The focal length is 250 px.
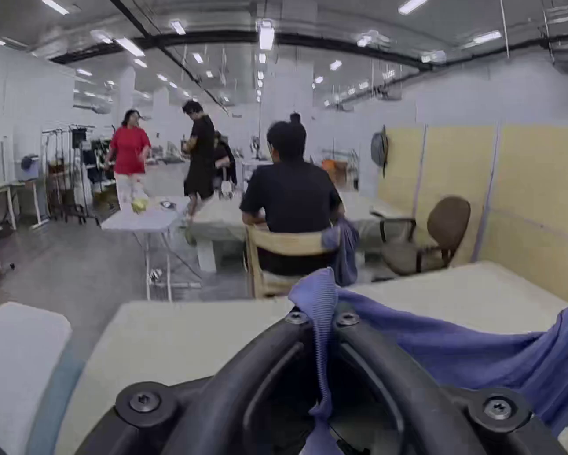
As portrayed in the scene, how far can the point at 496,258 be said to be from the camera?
4.591 feet

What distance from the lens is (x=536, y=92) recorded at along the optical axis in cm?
287.6

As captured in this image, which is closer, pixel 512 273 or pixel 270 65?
pixel 512 273

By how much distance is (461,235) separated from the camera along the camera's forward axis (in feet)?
4.451

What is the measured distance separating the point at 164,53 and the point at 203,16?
166.2 centimetres

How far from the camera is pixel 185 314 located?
3.084ft

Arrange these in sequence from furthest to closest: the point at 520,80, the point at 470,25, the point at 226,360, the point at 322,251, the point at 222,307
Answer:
the point at 470,25 > the point at 520,80 > the point at 322,251 > the point at 222,307 > the point at 226,360

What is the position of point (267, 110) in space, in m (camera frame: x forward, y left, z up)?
(6.106, 0.517, 3.044)

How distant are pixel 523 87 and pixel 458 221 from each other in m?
5.496

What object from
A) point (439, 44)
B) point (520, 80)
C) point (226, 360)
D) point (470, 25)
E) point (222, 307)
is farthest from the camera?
point (439, 44)

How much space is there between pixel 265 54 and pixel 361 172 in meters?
4.694

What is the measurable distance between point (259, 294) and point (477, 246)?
5.543 feet

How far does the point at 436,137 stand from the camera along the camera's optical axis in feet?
6.741

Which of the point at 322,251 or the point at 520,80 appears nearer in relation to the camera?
the point at 322,251

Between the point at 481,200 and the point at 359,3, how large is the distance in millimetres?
6744

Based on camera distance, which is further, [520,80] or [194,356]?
[520,80]

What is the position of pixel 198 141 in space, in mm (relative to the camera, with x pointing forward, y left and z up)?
(2874, 1081, 1014)

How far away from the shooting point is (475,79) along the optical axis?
4571 mm

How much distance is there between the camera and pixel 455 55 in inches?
203.18

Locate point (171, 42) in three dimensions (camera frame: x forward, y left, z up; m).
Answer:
(4.616, 2.970, 4.286)

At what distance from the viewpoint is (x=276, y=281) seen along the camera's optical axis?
1.319m

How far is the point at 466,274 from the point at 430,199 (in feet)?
4.434

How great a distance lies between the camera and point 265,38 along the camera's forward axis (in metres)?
4.282
